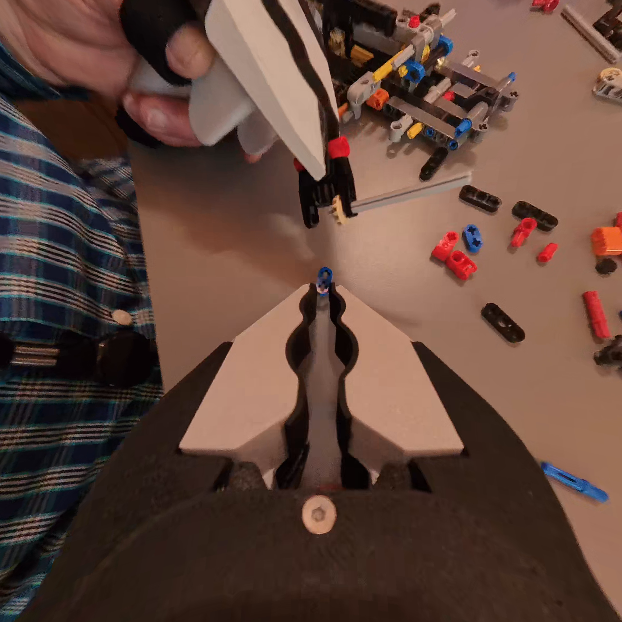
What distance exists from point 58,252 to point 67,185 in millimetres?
46

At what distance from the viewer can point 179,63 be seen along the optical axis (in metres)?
0.122

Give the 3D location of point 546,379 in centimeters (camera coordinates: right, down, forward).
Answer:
(11.3, 3.3, 13.3)

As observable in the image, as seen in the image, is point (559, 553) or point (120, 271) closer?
point (559, 553)

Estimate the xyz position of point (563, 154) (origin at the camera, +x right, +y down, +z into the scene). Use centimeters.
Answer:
(14.9, -9.1, 16.5)

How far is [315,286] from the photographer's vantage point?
0.460 ft

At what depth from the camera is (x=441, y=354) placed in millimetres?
144

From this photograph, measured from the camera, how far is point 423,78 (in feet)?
0.599

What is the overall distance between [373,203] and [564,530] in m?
0.107

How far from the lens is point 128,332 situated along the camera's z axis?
0.170m

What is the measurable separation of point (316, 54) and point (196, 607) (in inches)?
7.37

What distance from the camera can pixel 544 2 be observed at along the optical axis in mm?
194

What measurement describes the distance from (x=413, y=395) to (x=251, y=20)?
0.450ft

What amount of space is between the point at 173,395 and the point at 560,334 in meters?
0.171

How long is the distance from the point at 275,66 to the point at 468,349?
0.483 feet

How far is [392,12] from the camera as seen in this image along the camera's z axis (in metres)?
0.166

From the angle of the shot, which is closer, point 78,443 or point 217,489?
point 217,489

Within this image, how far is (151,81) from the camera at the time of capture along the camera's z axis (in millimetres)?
164

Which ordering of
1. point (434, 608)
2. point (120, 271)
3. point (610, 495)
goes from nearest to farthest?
point (434, 608)
point (610, 495)
point (120, 271)

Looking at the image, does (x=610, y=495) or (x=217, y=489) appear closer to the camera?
(x=217, y=489)

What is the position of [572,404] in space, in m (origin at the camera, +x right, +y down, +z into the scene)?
(0.122, 0.044, 0.128)

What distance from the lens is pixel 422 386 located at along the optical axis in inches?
3.04

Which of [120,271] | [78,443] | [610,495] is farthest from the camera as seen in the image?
[120,271]
